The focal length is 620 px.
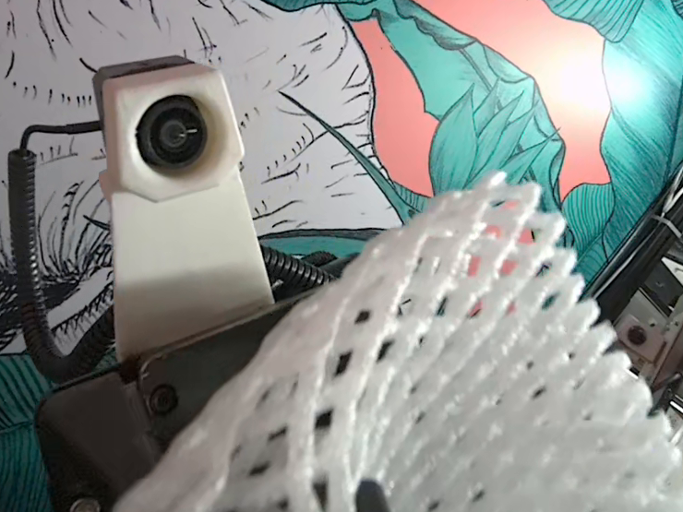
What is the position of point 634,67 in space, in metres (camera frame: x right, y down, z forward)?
(0.368, -0.224, 0.756)

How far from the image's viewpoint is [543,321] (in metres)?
0.13

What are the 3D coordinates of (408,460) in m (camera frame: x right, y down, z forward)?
(0.012, 0.033, 0.117)

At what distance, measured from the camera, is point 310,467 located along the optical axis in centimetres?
9.4

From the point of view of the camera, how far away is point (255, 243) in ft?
0.62

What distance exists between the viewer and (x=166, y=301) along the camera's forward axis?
18.3cm

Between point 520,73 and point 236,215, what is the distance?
61.7 cm

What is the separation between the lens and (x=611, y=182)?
802 millimetres

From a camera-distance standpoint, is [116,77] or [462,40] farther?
[462,40]

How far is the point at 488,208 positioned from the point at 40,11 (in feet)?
1.98

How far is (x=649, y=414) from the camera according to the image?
0.14 m

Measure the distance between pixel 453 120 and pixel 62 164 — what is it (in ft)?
1.41

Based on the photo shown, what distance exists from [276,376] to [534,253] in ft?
0.18

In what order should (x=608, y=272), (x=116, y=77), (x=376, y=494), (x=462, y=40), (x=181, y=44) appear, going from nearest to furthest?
(x=376, y=494)
(x=116, y=77)
(x=181, y=44)
(x=462, y=40)
(x=608, y=272)

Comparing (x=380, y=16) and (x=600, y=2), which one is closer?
(x=380, y=16)

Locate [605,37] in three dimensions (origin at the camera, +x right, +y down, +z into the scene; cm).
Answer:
(32.4, -25.3, 73.3)

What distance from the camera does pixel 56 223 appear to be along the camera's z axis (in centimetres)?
64.7

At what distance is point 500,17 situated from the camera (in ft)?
2.27

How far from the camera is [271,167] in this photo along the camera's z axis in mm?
682

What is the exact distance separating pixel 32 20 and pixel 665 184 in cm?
78.6

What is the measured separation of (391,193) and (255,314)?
1.797ft

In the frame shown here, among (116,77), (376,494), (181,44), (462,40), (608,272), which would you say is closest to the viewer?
(376,494)
